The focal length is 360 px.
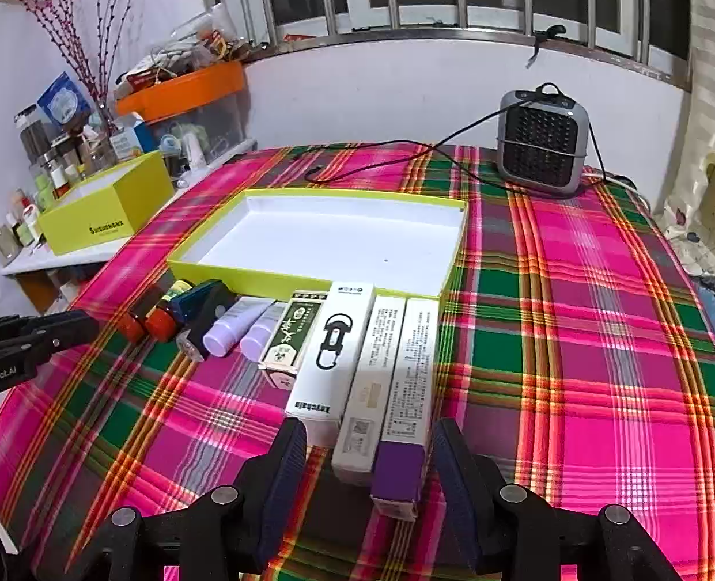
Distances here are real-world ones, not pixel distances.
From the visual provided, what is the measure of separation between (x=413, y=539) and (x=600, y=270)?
297 mm

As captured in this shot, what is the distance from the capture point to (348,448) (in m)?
0.17

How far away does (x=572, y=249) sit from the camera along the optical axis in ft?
1.05

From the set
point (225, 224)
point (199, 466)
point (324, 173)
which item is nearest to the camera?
point (199, 466)

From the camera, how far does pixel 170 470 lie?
197mm

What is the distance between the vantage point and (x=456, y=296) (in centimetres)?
28.7

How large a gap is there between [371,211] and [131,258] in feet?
1.12

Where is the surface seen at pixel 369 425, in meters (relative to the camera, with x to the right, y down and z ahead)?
(0.006, 0.070, 0.176)

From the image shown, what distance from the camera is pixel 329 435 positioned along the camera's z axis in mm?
182

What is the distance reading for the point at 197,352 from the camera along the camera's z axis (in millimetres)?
260

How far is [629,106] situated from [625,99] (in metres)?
0.02

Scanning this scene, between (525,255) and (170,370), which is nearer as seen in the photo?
(170,370)

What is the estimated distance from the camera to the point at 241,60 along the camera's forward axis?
69.8 centimetres

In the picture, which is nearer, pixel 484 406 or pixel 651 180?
pixel 484 406

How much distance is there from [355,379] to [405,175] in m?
0.37

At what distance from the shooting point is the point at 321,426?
0.18 meters

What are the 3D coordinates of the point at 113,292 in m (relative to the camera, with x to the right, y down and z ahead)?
(-0.311, -0.007, 0.377)

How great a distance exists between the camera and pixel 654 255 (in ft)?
1.00

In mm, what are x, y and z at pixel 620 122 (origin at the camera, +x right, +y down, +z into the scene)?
(576, -402, 571)

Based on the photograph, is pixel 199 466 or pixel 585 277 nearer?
pixel 199 466

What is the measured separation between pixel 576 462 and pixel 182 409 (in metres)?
0.28

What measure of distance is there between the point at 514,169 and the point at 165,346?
456mm

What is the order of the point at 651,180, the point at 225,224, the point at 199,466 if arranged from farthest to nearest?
the point at 651,180, the point at 225,224, the point at 199,466
